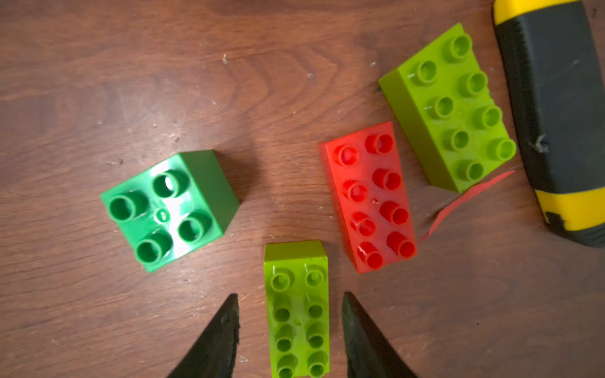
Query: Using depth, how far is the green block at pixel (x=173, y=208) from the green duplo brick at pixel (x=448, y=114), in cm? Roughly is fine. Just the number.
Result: 11
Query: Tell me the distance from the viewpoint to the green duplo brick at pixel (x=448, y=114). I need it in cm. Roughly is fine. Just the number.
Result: 9
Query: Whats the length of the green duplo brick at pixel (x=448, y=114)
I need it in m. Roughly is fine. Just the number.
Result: 0.06
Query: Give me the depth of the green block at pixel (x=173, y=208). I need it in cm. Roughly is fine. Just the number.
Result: 7
